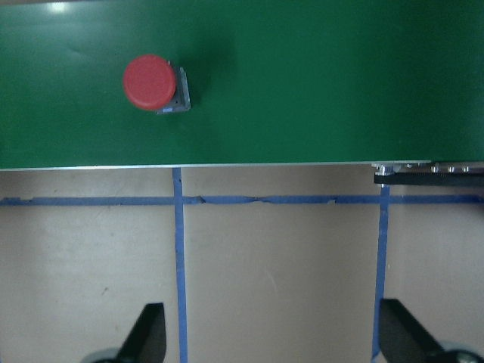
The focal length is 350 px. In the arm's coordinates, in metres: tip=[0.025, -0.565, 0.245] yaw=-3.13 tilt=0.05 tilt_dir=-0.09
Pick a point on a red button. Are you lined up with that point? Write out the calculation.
Red button: at (148, 79)
Going straight down, the gripper lands at: (265, 213)
Gap right in the picture ≈ -0.086 m
Gap up in the picture ≈ 0.127 m
Picture right, in the arm's axes = (cos(yaw), sin(yaw)) = (cos(-3.13), sin(-3.13)) = (-1.000, -0.012)
Picture up, in the arm's axes = (-sin(yaw), cos(yaw)) = (0.012, -1.000)
Move = gap right × picture right + gap up × picture up = -0.086 × (-1.000, -0.012) + 0.127 × (0.012, -1.000) = (0.088, -0.126) m
Goal = tip + move = (0.025, -0.565) + (0.088, -0.126) = (0.113, -0.691) m
Distance to move = √(0.088² + (-0.126)²) = 0.154 m
Lined up (within 0.02 m)? 0.154 ≥ 0.02, so no
